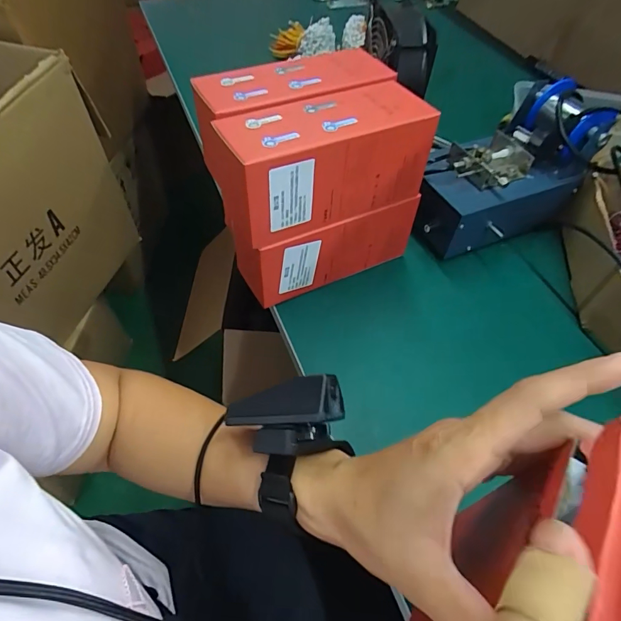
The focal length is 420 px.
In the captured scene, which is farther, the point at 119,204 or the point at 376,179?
the point at 119,204

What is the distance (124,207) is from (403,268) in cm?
68.8

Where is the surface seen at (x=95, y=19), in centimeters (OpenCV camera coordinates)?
(-52.3, -70.0, 103.6)

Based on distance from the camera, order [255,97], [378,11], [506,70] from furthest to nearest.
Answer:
[506,70], [378,11], [255,97]

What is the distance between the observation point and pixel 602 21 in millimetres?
900

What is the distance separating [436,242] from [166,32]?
0.821 meters

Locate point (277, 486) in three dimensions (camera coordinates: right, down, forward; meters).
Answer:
(-0.020, 0.104, 0.235)

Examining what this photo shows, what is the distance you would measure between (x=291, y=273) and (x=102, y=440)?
0.755 feet

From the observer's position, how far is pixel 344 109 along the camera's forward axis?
0.371 m

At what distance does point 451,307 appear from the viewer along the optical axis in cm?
48.6

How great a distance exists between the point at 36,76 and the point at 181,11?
1.285 ft

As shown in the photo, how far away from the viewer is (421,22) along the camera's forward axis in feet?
1.904

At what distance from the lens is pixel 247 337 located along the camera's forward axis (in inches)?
33.66

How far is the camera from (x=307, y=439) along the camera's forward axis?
23.3 cm

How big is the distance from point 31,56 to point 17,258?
0.345 metres

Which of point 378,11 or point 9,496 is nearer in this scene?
point 9,496

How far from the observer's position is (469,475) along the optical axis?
17.7cm

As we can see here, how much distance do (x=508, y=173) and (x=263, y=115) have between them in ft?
0.934

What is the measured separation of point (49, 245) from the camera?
2.433 feet

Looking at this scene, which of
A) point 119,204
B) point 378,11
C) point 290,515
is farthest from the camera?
point 119,204

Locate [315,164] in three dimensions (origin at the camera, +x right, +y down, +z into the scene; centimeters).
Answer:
(0.3, -11.8, 34.9)

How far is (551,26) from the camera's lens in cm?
92.4

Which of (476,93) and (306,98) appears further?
(476,93)
